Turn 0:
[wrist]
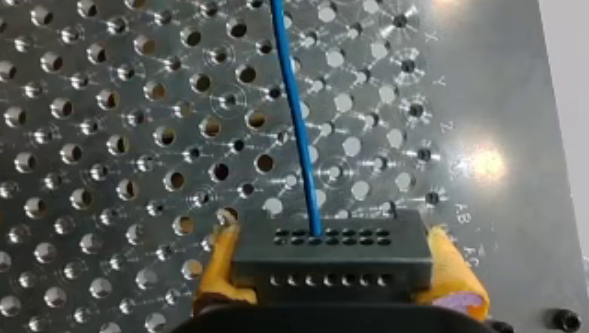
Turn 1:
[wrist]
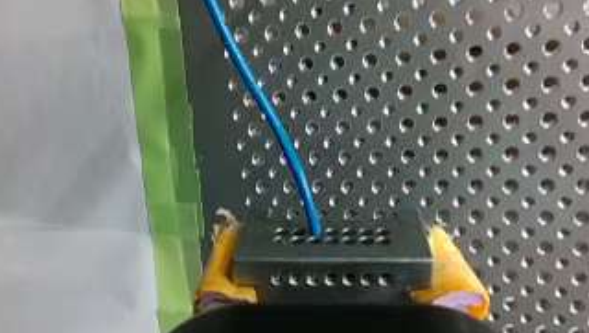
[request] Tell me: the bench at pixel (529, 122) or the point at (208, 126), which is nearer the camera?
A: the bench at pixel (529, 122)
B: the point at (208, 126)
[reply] A
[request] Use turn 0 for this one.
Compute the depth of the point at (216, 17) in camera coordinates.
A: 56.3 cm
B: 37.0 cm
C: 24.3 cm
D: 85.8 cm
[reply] C
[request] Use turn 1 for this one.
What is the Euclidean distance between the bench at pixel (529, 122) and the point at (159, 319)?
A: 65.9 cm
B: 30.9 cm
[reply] B
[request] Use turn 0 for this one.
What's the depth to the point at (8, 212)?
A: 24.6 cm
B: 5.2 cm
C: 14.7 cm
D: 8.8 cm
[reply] A
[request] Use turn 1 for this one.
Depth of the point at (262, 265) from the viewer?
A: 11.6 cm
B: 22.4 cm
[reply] A
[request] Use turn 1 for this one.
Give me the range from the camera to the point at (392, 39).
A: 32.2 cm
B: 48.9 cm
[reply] A
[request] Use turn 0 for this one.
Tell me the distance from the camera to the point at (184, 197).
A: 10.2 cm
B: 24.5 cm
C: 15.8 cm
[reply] B
